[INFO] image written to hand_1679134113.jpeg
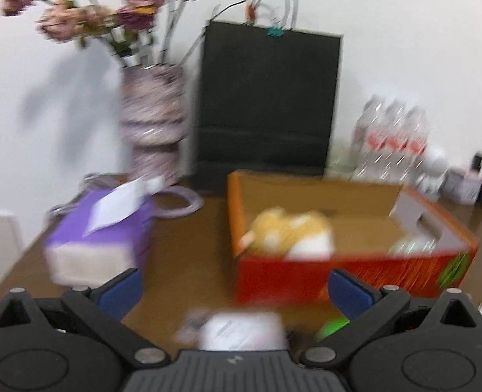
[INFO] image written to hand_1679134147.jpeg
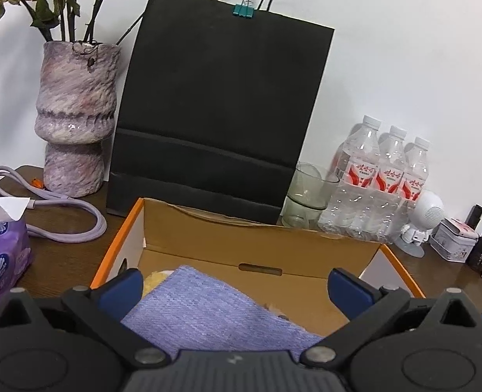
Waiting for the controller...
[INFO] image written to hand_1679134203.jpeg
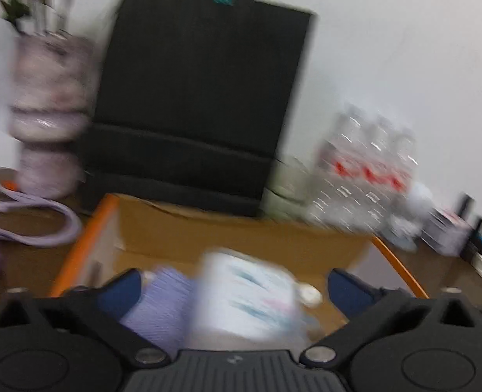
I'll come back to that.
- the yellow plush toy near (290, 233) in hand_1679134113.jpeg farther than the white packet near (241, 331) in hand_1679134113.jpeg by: 13.7 centimetres
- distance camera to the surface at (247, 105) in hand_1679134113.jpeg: 51.2 centimetres
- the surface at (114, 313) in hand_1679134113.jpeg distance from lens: 10.3 centimetres
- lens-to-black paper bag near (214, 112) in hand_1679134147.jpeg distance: 37.4 centimetres
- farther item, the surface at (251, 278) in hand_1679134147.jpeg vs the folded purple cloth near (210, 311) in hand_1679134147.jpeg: The surface at (251, 278) in hand_1679134147.jpeg
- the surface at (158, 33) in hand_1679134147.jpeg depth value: 32.6 centimetres
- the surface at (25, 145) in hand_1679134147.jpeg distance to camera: 47.6 centimetres
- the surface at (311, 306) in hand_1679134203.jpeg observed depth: 31.6 centimetres
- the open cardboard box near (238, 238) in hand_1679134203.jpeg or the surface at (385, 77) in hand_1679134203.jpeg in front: The open cardboard box near (238, 238) in hand_1679134203.jpeg
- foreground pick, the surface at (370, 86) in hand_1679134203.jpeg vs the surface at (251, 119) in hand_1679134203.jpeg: The surface at (251, 119) in hand_1679134203.jpeg
